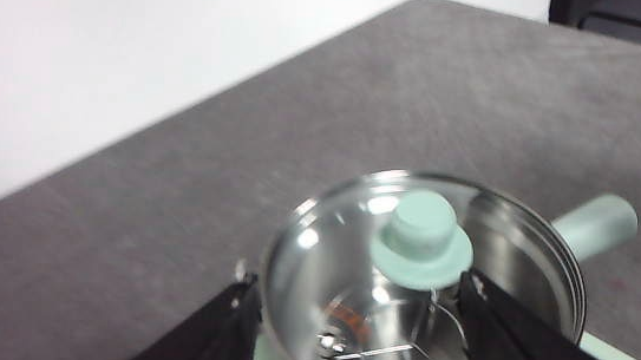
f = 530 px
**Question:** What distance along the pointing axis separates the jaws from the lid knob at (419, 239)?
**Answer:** 10 centimetres

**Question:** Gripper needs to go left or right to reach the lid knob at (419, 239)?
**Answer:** Right

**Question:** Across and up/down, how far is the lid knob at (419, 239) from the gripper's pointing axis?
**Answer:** 3 centimetres to the right; 5 centimetres down

